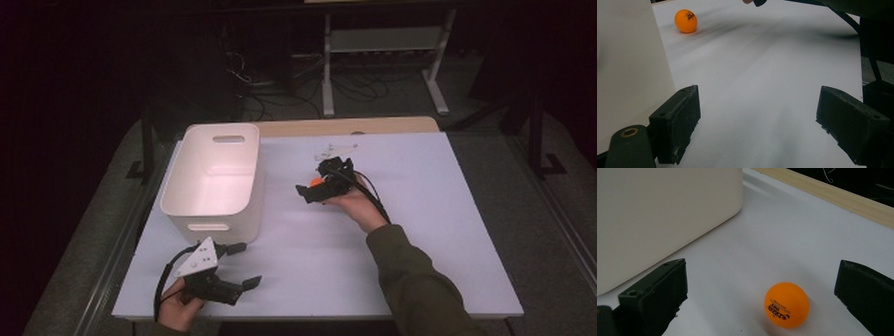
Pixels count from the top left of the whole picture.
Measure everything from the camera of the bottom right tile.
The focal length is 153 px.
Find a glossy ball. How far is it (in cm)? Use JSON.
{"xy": [786, 304], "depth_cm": 12.2}
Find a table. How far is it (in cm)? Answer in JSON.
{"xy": [792, 238], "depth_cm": 21.6}
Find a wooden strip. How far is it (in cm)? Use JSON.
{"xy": [834, 197], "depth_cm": 29.8}
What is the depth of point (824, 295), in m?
0.163
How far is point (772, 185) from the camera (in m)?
0.303
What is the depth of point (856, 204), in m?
0.279
